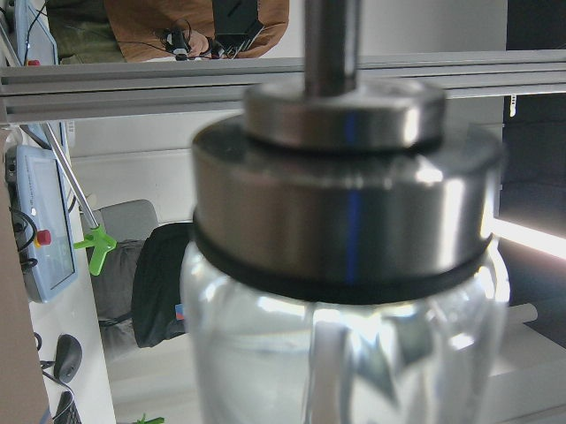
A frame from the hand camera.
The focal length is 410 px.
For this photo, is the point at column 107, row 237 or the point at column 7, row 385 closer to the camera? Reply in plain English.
The point at column 7, row 385 is in front.
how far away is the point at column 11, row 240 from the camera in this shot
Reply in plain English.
Its depth is about 19.3 inches.
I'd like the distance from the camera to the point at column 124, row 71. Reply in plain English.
Roughly 18.6 inches.
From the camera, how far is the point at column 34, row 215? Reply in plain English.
Somewhere near 29.8 inches.
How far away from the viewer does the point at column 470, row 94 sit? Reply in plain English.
About 23.1 inches from the camera.
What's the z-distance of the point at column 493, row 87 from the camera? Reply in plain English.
Approximately 23.5 inches.
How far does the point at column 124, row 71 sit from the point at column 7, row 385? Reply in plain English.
Estimated: 14.6 inches.
